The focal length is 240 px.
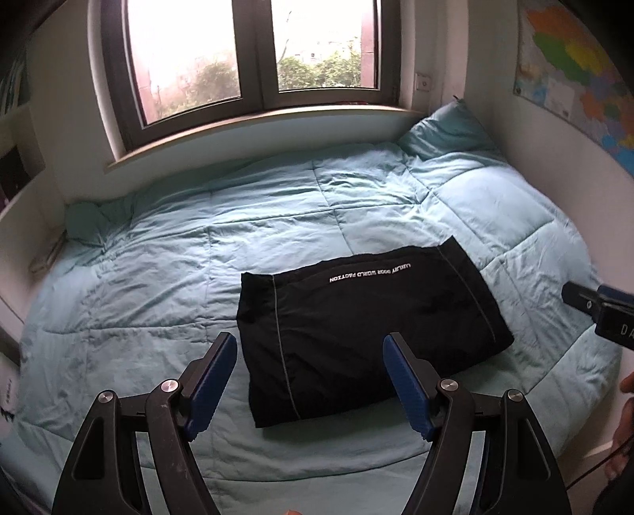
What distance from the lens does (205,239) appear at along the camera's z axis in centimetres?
66.0

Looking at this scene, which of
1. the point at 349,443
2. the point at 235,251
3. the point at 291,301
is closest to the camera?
the point at 349,443

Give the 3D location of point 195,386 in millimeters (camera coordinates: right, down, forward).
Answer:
(-45, 45, 78)

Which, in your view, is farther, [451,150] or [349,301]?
[451,150]

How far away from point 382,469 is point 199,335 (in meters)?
0.441

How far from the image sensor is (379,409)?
0.362 m

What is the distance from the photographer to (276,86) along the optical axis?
0.773 metres

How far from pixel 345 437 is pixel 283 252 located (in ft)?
1.487

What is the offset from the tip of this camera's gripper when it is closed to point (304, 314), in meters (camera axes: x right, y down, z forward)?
(-0.014, 0.047, 0.297)

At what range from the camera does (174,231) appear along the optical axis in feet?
2.231

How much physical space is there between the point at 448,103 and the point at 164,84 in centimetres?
110.7

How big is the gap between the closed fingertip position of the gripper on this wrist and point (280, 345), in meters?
0.282

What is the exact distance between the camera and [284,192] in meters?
0.790

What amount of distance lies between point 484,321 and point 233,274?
0.573 metres

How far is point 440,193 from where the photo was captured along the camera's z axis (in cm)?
71.6

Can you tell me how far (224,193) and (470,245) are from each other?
802 millimetres

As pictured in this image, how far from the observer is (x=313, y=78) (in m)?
0.796

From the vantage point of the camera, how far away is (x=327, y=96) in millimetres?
847

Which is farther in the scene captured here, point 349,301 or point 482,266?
point 482,266

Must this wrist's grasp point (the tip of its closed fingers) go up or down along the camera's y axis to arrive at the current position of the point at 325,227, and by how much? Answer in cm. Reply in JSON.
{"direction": "up", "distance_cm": 15.0}

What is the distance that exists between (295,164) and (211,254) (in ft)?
1.487

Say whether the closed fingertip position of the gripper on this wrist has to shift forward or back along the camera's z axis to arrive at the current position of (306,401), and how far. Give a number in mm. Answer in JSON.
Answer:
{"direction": "forward", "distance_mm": 199}

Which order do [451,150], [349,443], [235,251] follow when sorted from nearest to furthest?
1. [349,443]
2. [235,251]
3. [451,150]

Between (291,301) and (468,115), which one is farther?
(468,115)

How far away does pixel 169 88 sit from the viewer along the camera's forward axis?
0.640 metres

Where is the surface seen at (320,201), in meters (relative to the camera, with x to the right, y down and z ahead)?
(0.025, -0.213, 0.761)

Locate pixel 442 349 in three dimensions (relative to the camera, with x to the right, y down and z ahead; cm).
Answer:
(22.0, 13.7, 35.9)
